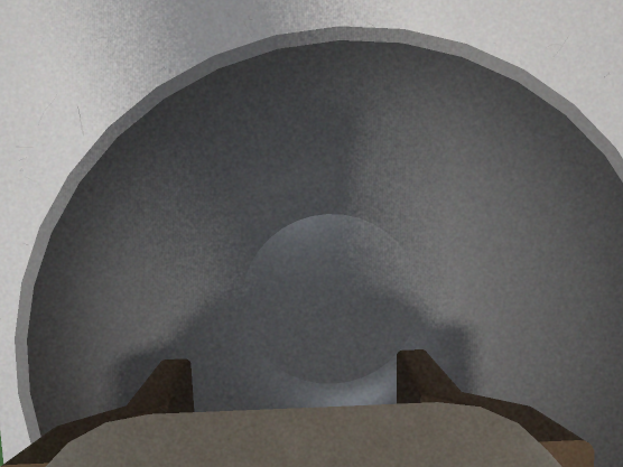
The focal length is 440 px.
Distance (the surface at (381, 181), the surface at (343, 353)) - 7 centimetres.
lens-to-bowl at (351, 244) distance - 16 centimetres.
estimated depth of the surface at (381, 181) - 15 centimetres.
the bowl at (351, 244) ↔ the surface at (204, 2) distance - 10 centimetres.
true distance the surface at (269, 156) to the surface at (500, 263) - 9 centimetres.
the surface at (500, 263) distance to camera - 15 centimetres.
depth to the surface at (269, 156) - 14 centimetres.
